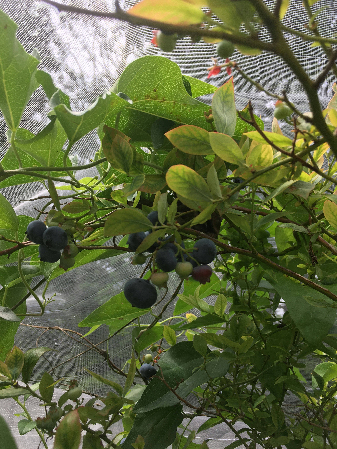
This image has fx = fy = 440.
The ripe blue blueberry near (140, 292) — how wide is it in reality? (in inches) 0.6 inches
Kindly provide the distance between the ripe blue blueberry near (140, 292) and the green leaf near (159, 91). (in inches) 5.4 inches
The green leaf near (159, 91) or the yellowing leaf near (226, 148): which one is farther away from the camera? The green leaf
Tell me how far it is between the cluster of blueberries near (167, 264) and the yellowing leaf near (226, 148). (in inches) 2.5 inches
